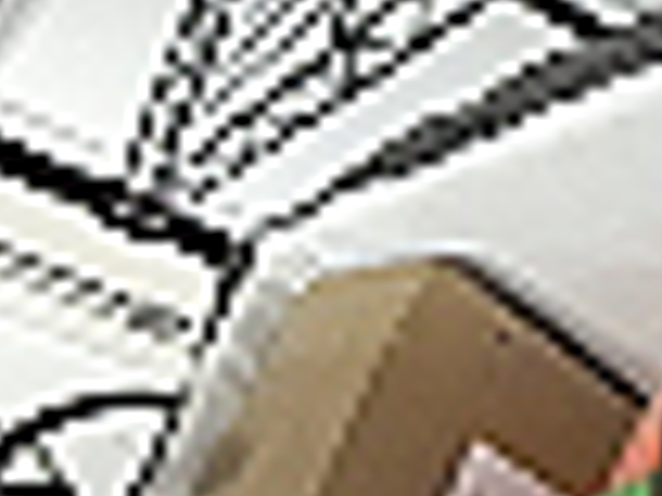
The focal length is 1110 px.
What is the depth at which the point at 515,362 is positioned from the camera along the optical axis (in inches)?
15.06

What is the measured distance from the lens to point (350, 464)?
36.7cm

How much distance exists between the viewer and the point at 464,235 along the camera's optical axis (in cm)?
38.9

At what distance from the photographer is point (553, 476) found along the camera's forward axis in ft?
1.264

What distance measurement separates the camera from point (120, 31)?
4.346ft

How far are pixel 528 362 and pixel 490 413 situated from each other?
2.2 centimetres

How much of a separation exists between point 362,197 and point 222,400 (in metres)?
0.092

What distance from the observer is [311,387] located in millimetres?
396

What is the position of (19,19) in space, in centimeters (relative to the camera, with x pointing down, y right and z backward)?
(-27.4, -36.3, -135.8)

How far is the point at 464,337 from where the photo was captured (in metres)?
0.380

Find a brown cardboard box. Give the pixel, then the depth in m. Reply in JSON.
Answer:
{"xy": [350, 489], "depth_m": 0.366}

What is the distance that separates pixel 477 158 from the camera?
1.181ft

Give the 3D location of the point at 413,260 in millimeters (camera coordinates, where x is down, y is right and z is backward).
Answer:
(4, 30, -397)
